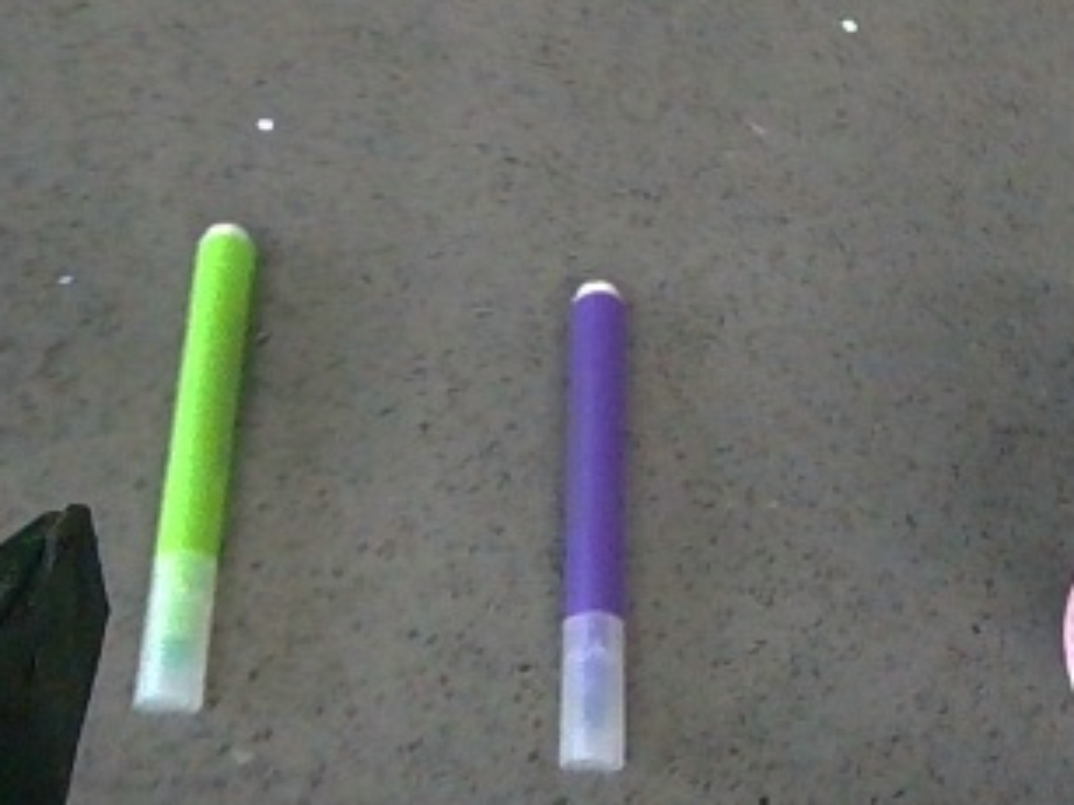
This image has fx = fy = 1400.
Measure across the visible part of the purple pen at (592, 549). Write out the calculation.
Real span: about 13.1 cm
Edges: (592, 285), (592, 768)
Span in pixels = 768 - 285 = 483 px
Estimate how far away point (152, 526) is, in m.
0.350
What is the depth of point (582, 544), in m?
0.354
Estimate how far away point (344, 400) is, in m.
0.378
